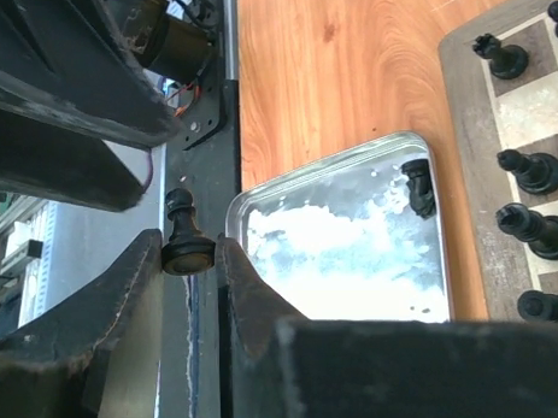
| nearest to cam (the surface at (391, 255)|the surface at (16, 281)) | the surface at (391, 255) |
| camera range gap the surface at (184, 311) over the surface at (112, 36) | 33.1 centimetres |
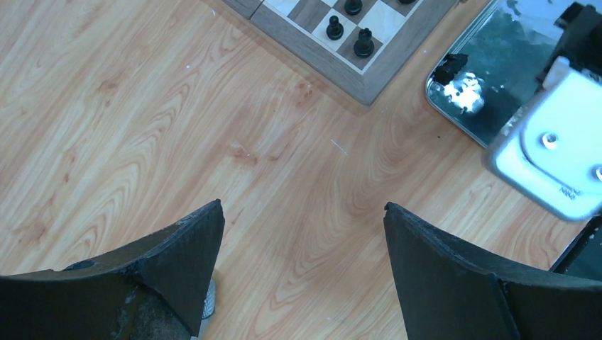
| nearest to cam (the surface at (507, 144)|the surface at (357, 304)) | the surface at (507, 144) |
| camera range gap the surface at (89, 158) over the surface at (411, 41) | 7.1 centimetres |
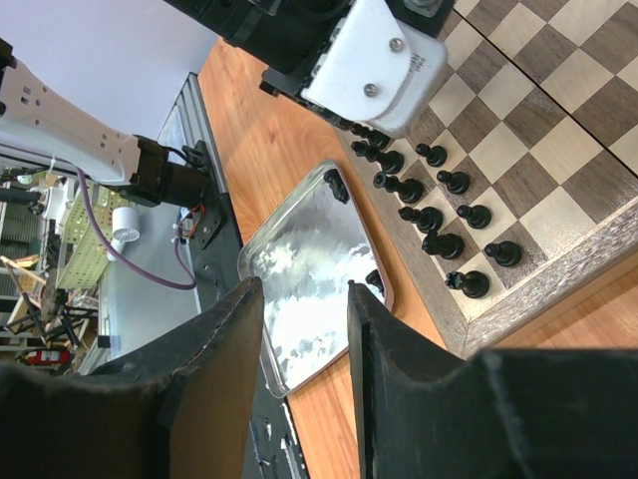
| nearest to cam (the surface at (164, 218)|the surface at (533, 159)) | the surface at (533, 159) |
